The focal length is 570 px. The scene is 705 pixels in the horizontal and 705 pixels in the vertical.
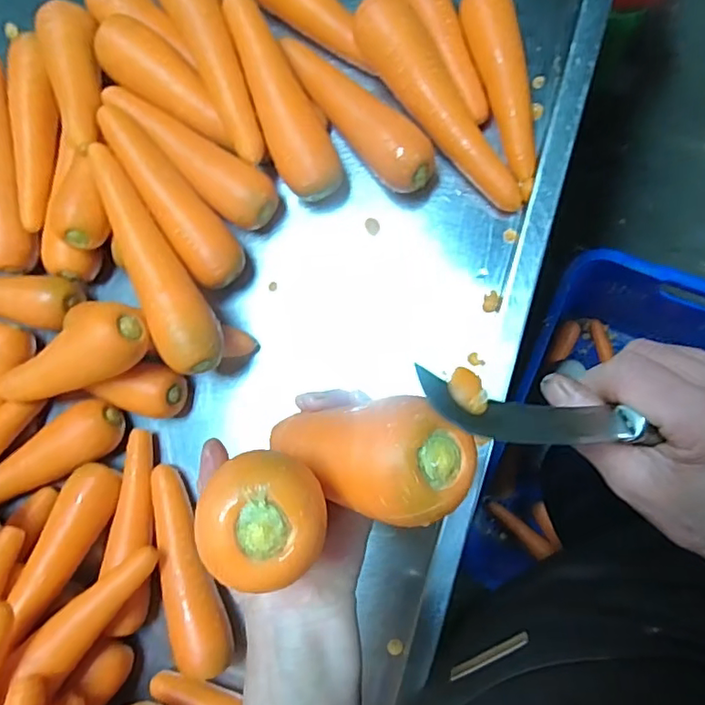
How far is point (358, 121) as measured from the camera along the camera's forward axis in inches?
19.89

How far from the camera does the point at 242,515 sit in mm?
204

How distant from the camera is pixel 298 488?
0.212 metres

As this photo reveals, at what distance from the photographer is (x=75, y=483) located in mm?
511

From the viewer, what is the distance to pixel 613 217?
4.142 feet

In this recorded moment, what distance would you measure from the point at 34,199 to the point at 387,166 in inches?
13.41

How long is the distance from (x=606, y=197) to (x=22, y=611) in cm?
127.8

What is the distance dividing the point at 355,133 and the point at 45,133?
31.6 cm

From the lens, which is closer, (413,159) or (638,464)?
(638,464)

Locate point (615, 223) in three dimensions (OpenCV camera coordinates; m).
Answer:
(0.587, -0.284, 1.265)

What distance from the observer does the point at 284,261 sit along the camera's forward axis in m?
0.543

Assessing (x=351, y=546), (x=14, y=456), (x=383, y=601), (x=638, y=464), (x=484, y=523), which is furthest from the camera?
(x=484, y=523)

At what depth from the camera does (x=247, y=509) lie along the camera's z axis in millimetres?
204

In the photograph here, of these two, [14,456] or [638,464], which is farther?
[14,456]

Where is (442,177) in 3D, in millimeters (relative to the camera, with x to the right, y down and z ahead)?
(82, -156, 524)

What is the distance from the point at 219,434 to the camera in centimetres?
53.8

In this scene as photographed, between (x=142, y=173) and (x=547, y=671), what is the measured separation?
0.506m

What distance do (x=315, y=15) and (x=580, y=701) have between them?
592 mm

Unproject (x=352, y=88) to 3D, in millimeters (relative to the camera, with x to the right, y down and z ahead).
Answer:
(2, -228, 519)

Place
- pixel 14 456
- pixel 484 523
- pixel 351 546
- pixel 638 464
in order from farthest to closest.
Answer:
1. pixel 484 523
2. pixel 14 456
3. pixel 351 546
4. pixel 638 464

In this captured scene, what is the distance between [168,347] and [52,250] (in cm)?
18.3

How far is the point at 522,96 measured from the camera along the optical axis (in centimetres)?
50.3
